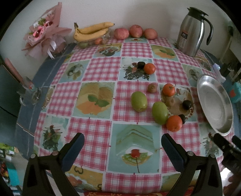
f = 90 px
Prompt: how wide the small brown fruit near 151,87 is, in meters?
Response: 0.026

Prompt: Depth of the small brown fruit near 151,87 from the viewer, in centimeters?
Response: 23.0

